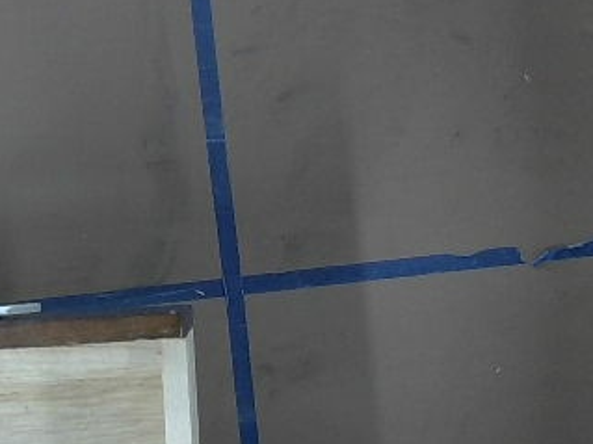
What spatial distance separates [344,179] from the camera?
0.46 meters

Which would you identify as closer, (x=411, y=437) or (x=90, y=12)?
(x=90, y=12)

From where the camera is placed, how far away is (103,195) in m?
0.45

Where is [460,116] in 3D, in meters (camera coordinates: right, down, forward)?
(0.085, -0.055, 0.460)

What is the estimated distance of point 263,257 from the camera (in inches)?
18.02

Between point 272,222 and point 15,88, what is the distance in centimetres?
14.9

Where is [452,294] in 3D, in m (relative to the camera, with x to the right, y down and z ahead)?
(0.084, 0.039, 0.467)

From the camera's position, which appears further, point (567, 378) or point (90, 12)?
point (567, 378)

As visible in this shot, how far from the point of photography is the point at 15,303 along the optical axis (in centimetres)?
44.9

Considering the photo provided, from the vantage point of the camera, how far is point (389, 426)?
0.47 meters

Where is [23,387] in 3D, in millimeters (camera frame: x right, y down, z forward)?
(-111, 67, 339)

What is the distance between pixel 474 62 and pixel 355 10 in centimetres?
6.7

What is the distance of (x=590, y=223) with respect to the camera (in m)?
0.47

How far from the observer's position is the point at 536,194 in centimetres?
46.6

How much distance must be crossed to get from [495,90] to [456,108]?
0.073ft

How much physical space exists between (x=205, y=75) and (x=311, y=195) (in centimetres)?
8.3

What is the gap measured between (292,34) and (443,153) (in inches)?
3.92

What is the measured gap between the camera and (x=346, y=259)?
0.46 metres

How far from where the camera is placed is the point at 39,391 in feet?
1.11

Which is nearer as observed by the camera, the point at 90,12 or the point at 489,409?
the point at 90,12

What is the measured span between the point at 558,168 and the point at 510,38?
0.07 m
